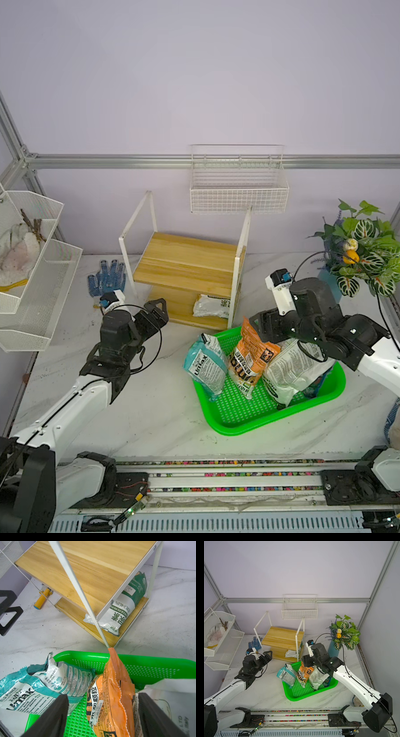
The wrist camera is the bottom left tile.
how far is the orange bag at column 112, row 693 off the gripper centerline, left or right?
17 mm right

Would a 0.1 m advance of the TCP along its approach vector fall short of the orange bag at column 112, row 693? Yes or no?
No

